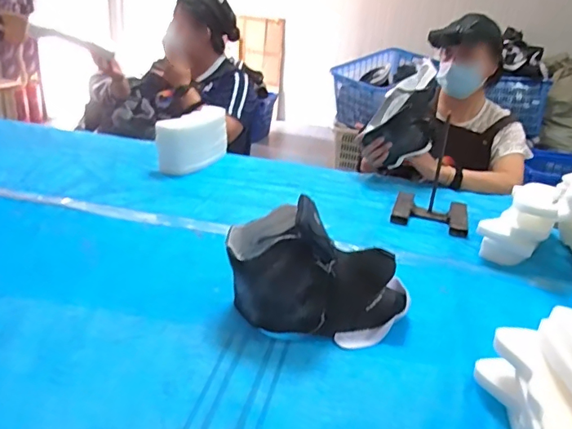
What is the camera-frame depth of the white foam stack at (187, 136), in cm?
130.6
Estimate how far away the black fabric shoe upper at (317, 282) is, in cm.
70.5
